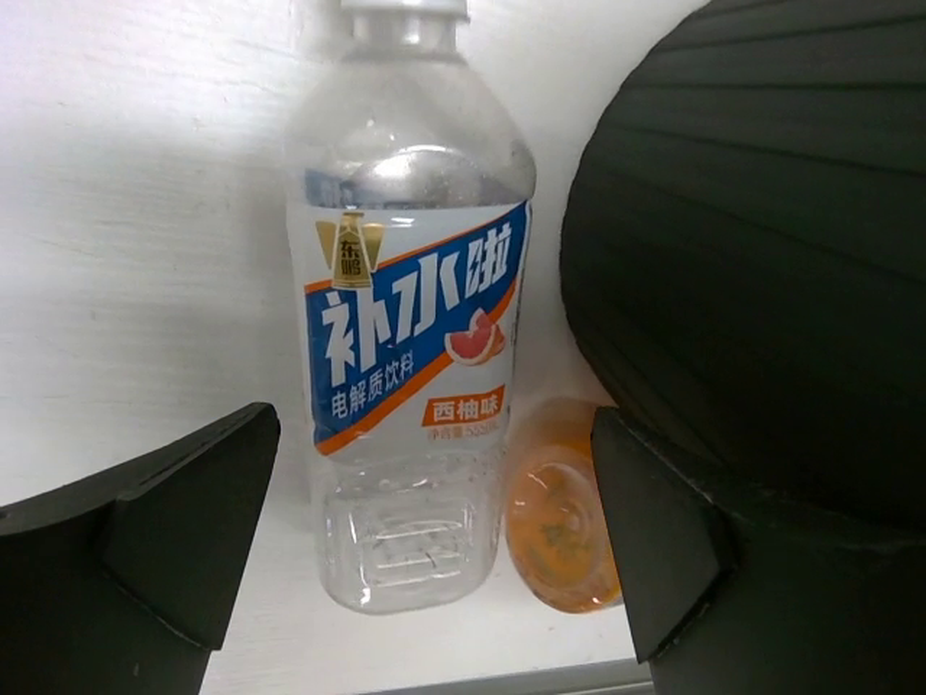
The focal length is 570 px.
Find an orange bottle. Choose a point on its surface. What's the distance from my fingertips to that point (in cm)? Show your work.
Where the fingertips would meet: pixel (431, 417), depth ~ 14.9 cm
Orange bottle: pixel (554, 517), depth ~ 22.2 cm
Ahead = object depth - fingertip depth = 22.2 - 14.9 = 7.3 cm
Right of the fingertips ~ 4.6 cm
Down from the fingertips ~ 4.8 cm
Straight-line distance = sqrt(ahead**2 + right**2 + down**2) = sqrt(7.3**2 + 4.6**2 + 4.8**2) = 9.9 cm
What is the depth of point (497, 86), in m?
0.181
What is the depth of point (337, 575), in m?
0.184
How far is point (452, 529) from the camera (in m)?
0.178
